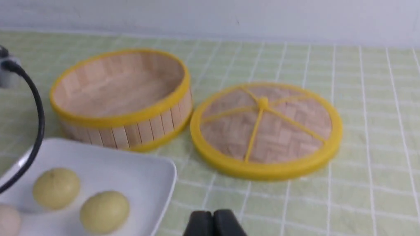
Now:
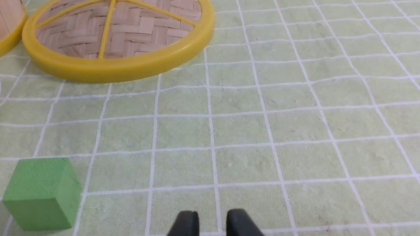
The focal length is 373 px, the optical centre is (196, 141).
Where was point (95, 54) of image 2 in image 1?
[242, 156]
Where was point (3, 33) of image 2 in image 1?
[177, 123]
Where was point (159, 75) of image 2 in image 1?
[289, 182]
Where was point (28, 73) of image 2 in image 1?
[191, 159]
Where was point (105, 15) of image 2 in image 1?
[253, 123]
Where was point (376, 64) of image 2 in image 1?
out of view
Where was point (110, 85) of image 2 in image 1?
[249, 183]
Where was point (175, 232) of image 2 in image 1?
on the gripper
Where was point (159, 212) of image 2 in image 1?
out of view
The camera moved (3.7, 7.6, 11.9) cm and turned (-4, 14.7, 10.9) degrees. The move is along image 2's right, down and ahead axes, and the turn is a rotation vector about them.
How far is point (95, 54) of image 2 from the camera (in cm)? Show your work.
Match in image 1: (242, 156)
Lens distortion: small
Without the rotation = (242, 156) rotated by (4, -14.7, -10.9) degrees = (146, 130)
Shift in y = 130 - 54 = 76 px
Pixels from centre = 130 - 141 = -11 px
Depth = (focal length * move down - pixels from centre * move ahead) / shift = (373 * 7.6 - (-11) * 11.9) / 76 = (2834.8 - (-130.9)) / 76 = 2965.7 / 76 = 39.0 cm
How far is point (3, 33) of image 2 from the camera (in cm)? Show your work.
Match in image 1: (177, 123)
Lens distortion: small
Without the rotation = (177, 123) rotated by (4, -14.7, -10.9) degrees = (72, 109)
Shift in y = 109 - 33 = 76 px
Pixels from centre = 109 - 141 = -32 px
Depth = (focal length * move down - pixels from centre * move ahead) / shift = (373 * 7.6 - (-32) * 11.9) / 76 = (2834.8 - (-380.8)) / 76 = 3215.6 / 76 = 42.3 cm
